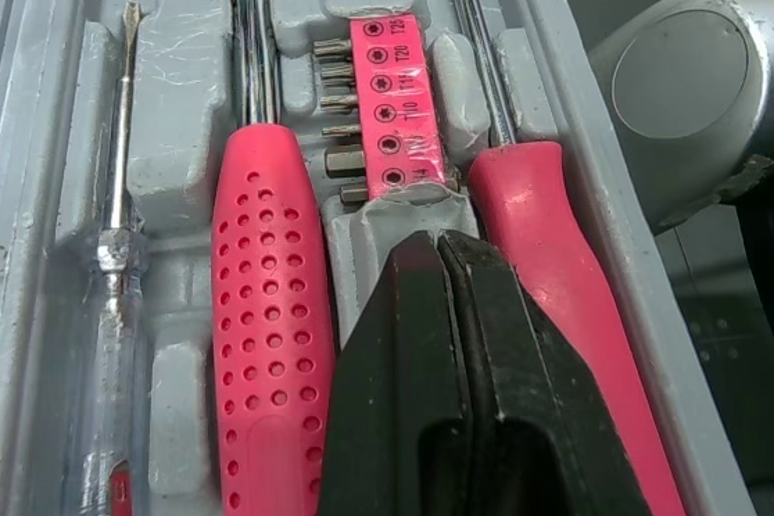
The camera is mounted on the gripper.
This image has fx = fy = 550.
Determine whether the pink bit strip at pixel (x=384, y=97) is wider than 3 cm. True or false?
false
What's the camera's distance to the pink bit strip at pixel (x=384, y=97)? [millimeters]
116 mm
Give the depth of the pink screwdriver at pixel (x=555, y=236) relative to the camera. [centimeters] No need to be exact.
10 cm
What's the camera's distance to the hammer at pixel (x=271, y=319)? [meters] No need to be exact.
0.10 m
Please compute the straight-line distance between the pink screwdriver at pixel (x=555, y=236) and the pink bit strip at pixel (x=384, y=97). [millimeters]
45 mm
